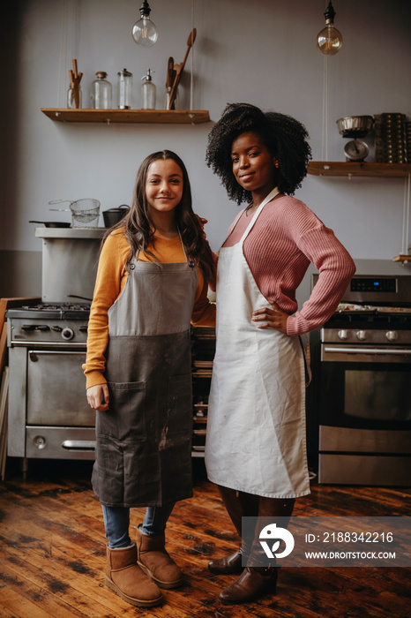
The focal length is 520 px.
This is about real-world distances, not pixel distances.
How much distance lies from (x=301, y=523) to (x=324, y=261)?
130cm

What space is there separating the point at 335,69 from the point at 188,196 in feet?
6.81

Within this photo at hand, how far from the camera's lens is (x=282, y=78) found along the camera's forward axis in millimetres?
3264

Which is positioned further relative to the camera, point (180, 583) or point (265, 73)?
point (265, 73)

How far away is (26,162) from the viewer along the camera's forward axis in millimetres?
3354

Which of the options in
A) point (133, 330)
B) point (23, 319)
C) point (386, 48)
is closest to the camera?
point (133, 330)

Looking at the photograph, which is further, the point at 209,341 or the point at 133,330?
the point at 209,341

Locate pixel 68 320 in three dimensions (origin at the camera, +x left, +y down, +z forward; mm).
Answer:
(699, 61, 2648)

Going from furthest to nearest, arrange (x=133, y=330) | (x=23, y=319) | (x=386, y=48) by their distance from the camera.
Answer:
(x=386, y=48) > (x=23, y=319) > (x=133, y=330)

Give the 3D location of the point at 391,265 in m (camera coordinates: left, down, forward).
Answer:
(-1.17, -0.28, 3.28)

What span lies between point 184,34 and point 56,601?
3123 millimetres

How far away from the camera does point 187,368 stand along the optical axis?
5.69 ft

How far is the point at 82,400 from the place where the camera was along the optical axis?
8.74ft

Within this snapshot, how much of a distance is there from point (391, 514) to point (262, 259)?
152 cm

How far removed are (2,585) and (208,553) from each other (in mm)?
727

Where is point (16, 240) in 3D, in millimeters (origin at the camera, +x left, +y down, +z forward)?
(1227, -443, 3373)

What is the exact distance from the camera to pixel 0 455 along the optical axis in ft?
8.89

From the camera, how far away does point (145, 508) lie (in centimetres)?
242

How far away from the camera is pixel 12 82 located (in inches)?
132

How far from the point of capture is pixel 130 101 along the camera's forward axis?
3.24 metres

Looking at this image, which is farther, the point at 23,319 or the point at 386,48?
the point at 386,48

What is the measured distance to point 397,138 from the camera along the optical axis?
3.14 meters

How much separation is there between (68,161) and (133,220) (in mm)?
1947
